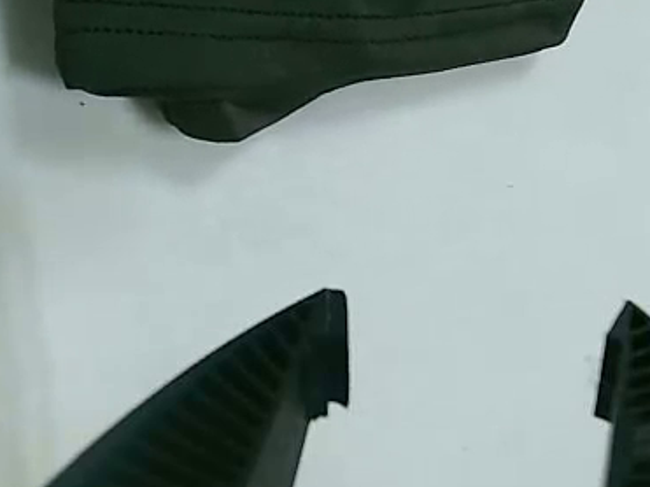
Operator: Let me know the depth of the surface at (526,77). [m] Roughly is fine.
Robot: Estimated at 0.26 meters.
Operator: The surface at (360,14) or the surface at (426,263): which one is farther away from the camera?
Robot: The surface at (426,263), I'd say.
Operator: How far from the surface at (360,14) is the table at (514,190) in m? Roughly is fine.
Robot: 0.09 meters or so.
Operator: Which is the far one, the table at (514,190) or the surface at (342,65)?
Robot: The more distant is the table at (514,190).
